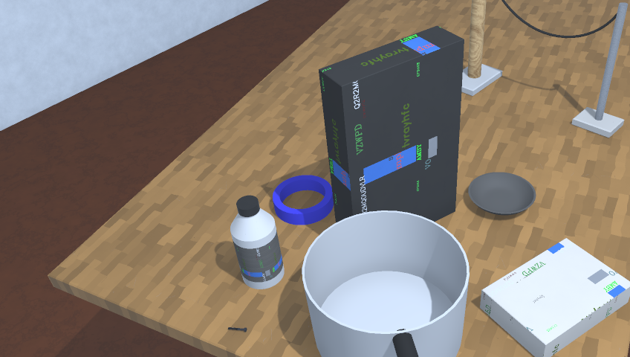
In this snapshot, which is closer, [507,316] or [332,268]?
[507,316]

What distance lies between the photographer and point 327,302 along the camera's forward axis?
2.753 ft

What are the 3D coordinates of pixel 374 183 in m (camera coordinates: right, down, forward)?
(0.082, 0.007, 0.832)

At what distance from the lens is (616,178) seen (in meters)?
0.98

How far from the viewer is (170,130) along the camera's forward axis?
2.65m

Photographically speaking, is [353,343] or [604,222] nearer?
[353,343]

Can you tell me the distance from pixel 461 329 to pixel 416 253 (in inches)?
5.11

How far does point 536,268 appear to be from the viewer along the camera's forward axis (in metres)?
0.81

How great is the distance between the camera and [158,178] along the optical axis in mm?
1114

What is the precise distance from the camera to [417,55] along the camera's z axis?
0.76m

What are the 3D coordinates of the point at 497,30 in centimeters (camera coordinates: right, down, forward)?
(43.1, -34.9, 143.3)

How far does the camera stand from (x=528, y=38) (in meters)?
1.39

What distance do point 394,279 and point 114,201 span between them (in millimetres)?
1680

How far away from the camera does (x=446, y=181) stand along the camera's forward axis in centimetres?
91.0

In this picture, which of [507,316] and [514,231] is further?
[514,231]

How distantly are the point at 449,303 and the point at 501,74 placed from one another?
0.62 m

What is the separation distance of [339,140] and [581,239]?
1.303 feet
